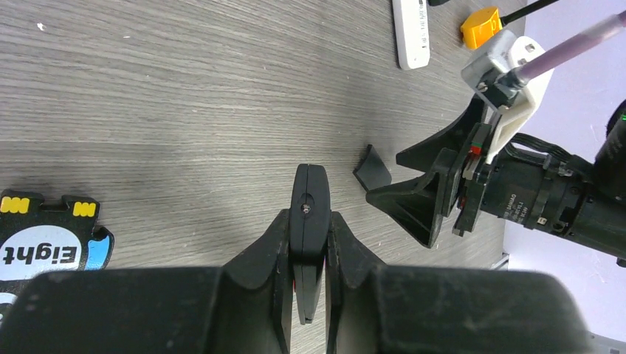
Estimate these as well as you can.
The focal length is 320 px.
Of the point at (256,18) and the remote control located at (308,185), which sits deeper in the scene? point at (256,18)
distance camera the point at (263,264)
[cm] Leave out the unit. 8.4
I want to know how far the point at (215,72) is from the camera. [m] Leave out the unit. 0.212
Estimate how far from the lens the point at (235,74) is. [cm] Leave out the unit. 22.2
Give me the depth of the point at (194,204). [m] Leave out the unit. 0.211
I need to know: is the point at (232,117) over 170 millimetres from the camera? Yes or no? Yes.
